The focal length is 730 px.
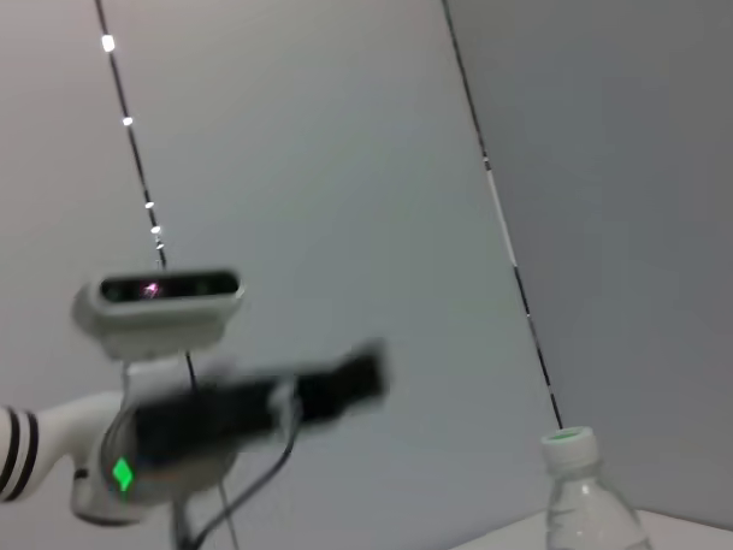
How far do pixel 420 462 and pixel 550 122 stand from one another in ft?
1.33

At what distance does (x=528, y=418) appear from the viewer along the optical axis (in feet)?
2.89

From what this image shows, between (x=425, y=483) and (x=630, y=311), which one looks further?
(x=425, y=483)

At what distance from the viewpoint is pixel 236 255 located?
82.1cm

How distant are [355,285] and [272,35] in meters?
0.31

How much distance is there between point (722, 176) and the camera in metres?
0.58

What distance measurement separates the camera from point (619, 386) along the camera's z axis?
2.513 feet

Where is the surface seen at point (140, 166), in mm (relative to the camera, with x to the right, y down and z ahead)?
(-248, -119, 809)

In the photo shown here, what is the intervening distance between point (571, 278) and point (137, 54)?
53.9 centimetres

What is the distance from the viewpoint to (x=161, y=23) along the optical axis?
83.3cm

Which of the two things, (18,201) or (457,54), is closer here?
(18,201)

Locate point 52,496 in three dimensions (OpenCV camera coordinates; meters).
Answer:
(-0.313, 0.221, 0.738)

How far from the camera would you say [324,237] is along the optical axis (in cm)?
84.7

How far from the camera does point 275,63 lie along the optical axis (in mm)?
858

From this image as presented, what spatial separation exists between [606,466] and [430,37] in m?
0.55

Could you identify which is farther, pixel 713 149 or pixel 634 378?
pixel 634 378

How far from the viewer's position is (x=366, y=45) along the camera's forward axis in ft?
2.91
